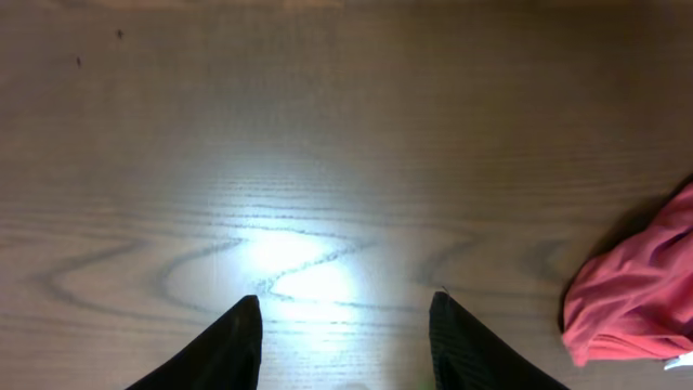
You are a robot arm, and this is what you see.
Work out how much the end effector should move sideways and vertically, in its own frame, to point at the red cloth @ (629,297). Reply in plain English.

The alignment correction needed for the red cloth @ (629,297) in the gripper frame is 22.6 cm to the right and 11.8 cm down.

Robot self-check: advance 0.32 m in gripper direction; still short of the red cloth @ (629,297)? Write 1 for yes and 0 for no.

0

